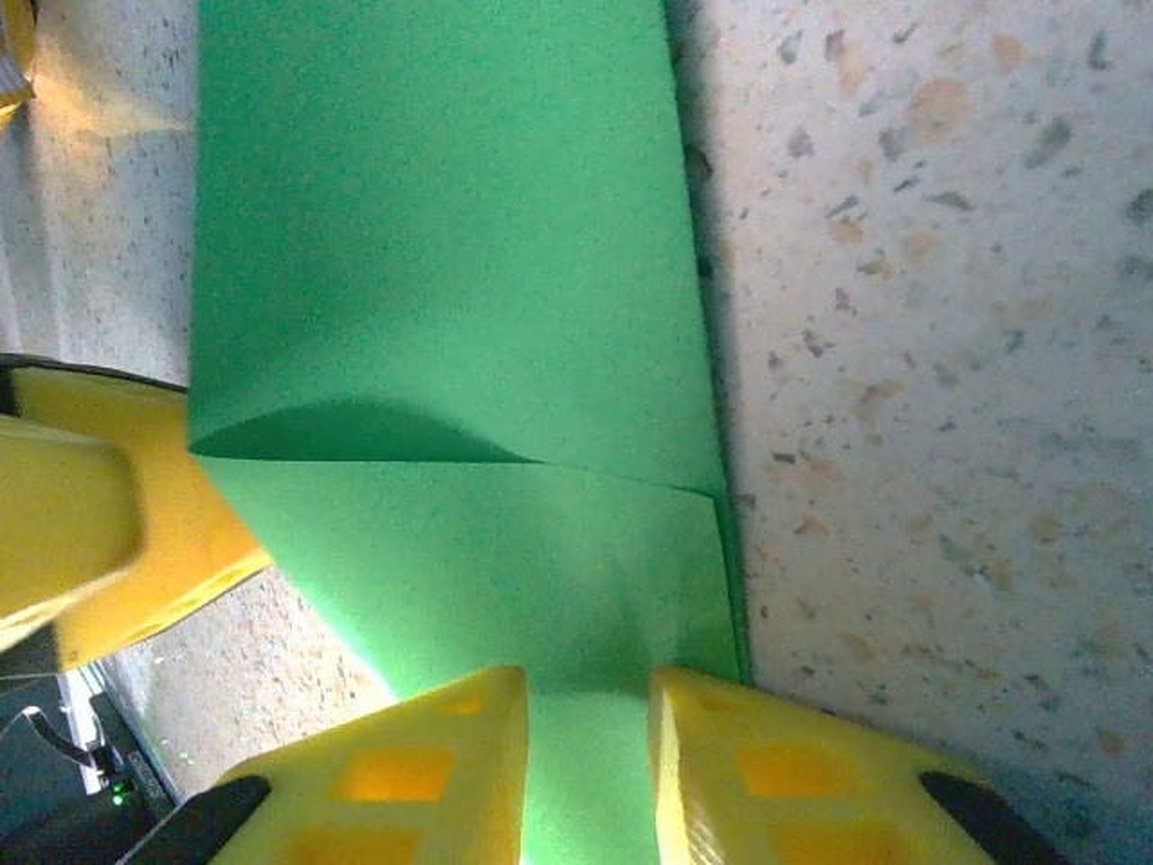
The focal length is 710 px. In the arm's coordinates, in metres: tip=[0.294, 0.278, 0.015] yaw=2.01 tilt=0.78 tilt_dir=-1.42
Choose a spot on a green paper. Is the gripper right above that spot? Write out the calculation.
Green paper: at (451, 409)
Where the gripper would land: (616, 684)
Gap right in the picture: about -0.030 m
Gap up in the picture: about 0.034 m
Picture right, in the arm's axes = (cos(yaw), sin(yaw)) = (cos(2.01), sin(2.01)) = (-0.425, 0.905)
Picture up, in the arm's axes = (-sin(yaw), cos(yaw)) = (-0.905, -0.425)
Move = gap right * picture right + gap up * picture up = -0.030 * (-0.425, 0.905) + 0.034 * (-0.905, -0.425) = (-0.018, -0.042) m
New position = tip + move = (0.294, 0.278) + (-0.018, -0.042) = (0.276, 0.236) m
Length of the move = sqrt((-0.018)^2 + (-0.042)^2) = 0.046 m
Lined up (within 0.02 m)? 0.046 >= 0.02, so no
